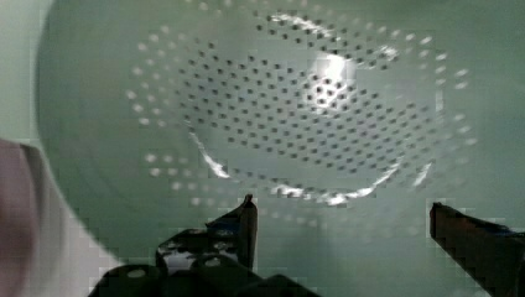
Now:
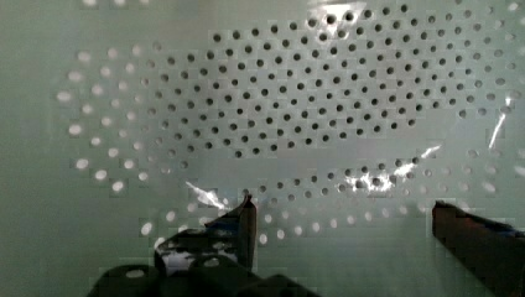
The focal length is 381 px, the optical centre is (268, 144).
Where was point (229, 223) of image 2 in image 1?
on the gripper
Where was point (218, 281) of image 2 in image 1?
on the gripper
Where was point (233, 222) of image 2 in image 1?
on the gripper
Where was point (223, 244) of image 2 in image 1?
on the gripper
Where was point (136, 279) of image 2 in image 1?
on the gripper
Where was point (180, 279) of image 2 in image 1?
on the gripper
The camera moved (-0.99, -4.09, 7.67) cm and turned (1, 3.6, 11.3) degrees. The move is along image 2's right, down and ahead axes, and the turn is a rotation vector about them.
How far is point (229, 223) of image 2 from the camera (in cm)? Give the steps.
In image 1: it moves with the camera, so can't triangulate
Depth ≈ 13.4 cm
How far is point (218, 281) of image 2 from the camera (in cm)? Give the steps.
In image 1: it moves with the camera, so can't triangulate
Depth ≈ 9.5 cm
